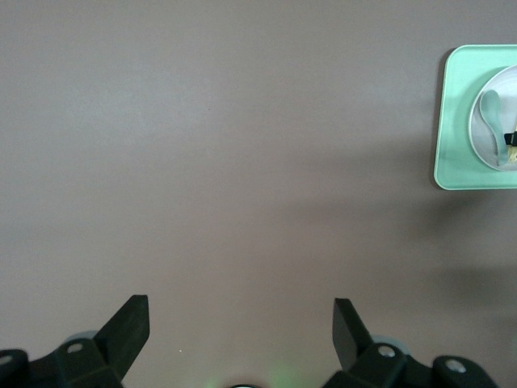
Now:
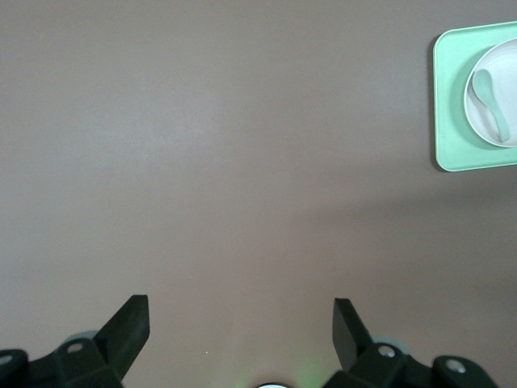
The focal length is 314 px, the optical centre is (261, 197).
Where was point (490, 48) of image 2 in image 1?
[502, 69]
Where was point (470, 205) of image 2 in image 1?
[460, 225]
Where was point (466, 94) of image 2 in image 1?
[472, 113]
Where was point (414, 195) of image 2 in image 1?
[408, 209]
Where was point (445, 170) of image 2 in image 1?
[441, 188]
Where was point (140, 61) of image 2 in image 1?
[134, 36]
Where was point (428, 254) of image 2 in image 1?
[414, 269]
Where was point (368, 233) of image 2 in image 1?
[358, 243]
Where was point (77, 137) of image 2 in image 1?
[57, 113]
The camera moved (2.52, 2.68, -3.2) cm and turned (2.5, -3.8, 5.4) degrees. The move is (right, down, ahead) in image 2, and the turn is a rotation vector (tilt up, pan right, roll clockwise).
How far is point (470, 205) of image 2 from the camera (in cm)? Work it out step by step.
Same point in image 1: (460, 225)
Lens distortion: small
Without the rotation = (460, 225) rotated by (-2.5, 3.8, -5.4) degrees = (494, 220)
Shift in x = 494 - 470 = 24 px
Pixels from centre = 494 - 261 = 233 px
Depth = (focal length * move right - pixels from centre * move ahead) / shift = (314 * 2.52 - 233 * (-3.2)) / 24 = (791.28 - (-745.6)) / 24 = 1536.88 / 24 = 64.0 cm
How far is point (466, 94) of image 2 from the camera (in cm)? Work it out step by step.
Same point in image 1: (472, 113)
Lens distortion: small
Without the rotation = (472, 113) rotated by (-2.5, 3.8, -5.4) degrees = (492, 103)
Shift in x = 492 - 466 = 26 px
Pixels from centre = 492 - 261 = 231 px
Depth = (focal length * move right - pixels from centre * move ahead) / shift = (314 * 2.52 - 231 * (-3.2)) / 26 = (791.28 - (-739.2)) / 26 = 1530.48 / 26 = 58.9 cm
